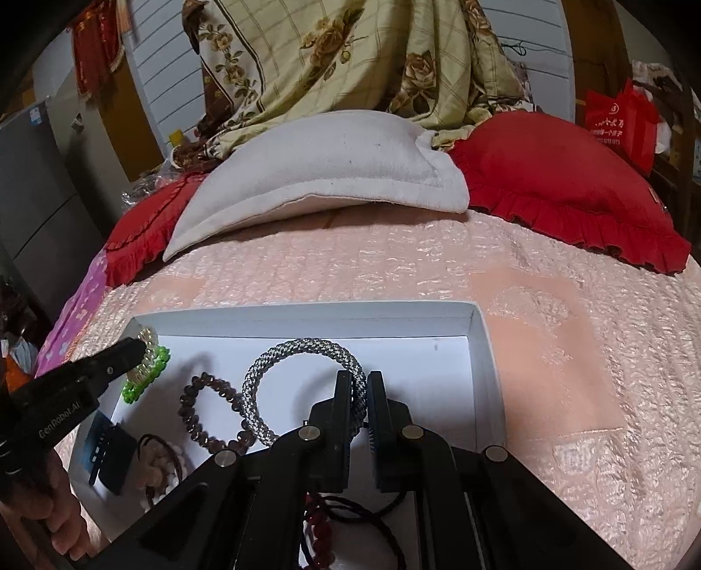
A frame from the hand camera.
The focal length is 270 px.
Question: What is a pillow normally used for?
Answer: A pillow is normally used to support the head while a person rests or sleeps.

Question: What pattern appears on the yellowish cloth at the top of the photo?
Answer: A floral pattern

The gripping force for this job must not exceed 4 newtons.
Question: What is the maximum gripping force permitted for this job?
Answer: The maximum permitted gripping force is 4 newtons.

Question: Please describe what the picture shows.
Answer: A black gripper is positioned over a shallow white box of beaded loops and other small items, which rests on a pink bed cover in front of red and white pillows and a draped floral cloth.

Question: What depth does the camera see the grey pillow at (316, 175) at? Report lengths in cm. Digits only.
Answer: 26.2

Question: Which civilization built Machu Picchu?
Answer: The Inca civilization

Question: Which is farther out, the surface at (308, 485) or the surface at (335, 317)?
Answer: surface at (335, 317)

